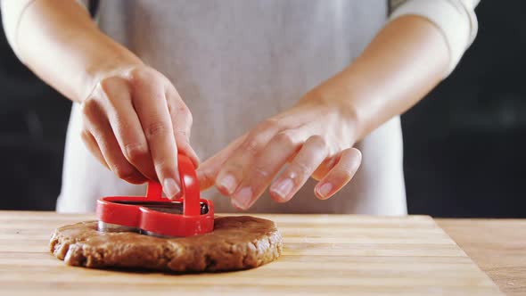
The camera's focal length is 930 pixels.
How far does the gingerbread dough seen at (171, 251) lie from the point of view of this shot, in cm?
Seen from the camera, the gingerbread dough seen at (171, 251) lies at a depth of 57 centimetres.
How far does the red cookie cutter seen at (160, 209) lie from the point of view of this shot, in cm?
Seen from the camera, the red cookie cutter seen at (160, 209) lies at a depth of 64 centimetres.
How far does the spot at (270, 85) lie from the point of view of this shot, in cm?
Seen from the camera, the spot at (270, 85) lies at a depth of 84 centimetres.
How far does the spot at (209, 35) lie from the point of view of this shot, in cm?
Seen from the camera, the spot at (209, 35) lies at a depth of 84 centimetres.
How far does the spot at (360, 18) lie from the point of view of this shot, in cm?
Seen from the camera, the spot at (360, 18) lies at a depth of 87 centimetres.
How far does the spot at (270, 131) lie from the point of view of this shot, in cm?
Seen from the camera, the spot at (270, 131) lies at a depth of 66 centimetres.
